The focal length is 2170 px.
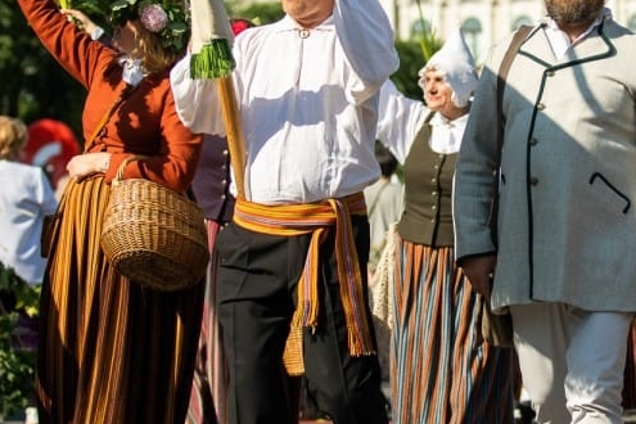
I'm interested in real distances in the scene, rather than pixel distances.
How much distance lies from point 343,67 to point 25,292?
6.18 m

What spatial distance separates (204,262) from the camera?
7959 mm

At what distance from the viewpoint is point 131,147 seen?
823 centimetres

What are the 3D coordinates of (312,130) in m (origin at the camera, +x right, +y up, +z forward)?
(-0.02, 0.29, 7.73)

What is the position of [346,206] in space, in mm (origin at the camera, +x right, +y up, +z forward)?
(101, 21, 7778)

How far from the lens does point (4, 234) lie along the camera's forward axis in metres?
14.6

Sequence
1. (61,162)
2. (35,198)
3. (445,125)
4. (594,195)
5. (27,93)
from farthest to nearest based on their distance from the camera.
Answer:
(27,93) → (61,162) → (35,198) → (445,125) → (594,195)

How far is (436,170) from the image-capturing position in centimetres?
1051

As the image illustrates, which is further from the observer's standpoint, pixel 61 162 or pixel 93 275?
pixel 61 162

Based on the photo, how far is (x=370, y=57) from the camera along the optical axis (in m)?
7.57

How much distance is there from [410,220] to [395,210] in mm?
4511

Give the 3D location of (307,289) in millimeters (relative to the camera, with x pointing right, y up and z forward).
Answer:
(-36, -273, 7659)

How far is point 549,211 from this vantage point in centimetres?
736

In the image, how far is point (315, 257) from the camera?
302 inches

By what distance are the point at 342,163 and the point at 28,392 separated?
19.9ft

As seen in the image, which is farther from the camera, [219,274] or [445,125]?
[445,125]

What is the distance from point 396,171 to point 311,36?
7460 millimetres

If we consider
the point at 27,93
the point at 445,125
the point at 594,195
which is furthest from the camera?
the point at 27,93

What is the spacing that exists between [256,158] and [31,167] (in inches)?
297

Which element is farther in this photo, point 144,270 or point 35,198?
point 35,198

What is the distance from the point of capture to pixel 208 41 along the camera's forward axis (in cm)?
753

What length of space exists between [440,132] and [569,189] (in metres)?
3.33

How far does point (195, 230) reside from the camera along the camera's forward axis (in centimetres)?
790
